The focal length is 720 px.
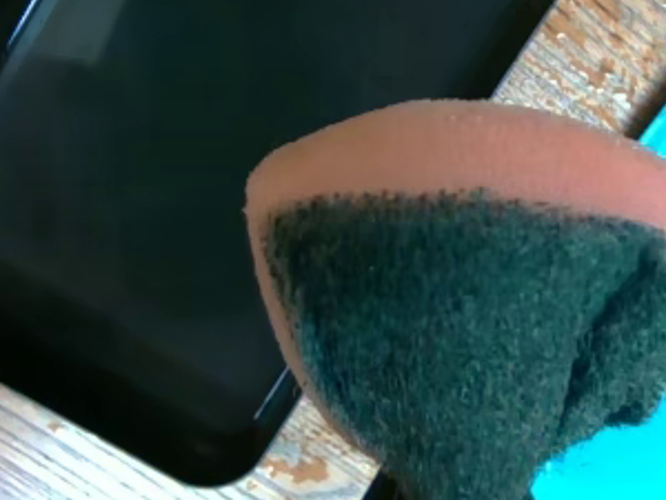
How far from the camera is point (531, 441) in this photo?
0.233ft

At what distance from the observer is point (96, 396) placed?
1.077 ft

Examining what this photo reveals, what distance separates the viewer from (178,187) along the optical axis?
322mm

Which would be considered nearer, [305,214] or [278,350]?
[305,214]

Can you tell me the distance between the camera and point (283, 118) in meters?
0.314

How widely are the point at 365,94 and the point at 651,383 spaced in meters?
0.249

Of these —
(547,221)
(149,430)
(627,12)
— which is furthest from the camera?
(149,430)

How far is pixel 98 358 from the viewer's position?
336 mm

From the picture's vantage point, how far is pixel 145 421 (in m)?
0.329

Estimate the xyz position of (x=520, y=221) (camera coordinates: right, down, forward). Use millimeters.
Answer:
(18, -3, 67)

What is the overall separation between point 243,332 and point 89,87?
121mm

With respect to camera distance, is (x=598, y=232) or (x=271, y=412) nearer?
(x=598, y=232)

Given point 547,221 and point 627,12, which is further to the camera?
point 627,12

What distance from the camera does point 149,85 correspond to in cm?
31.6

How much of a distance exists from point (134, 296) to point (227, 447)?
0.077 metres

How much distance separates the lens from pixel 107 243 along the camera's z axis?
32.8 cm

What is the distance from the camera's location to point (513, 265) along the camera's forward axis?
0.221 ft

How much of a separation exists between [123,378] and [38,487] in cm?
6.6

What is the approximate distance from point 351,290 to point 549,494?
0.988 feet

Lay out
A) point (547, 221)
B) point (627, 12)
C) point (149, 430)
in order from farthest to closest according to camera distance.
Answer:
point (149, 430) > point (627, 12) > point (547, 221)

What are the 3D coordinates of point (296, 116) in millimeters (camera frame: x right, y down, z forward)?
(-14, -57, 314)

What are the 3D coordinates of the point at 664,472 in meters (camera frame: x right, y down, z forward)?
(0.159, 0.107, 0.327)
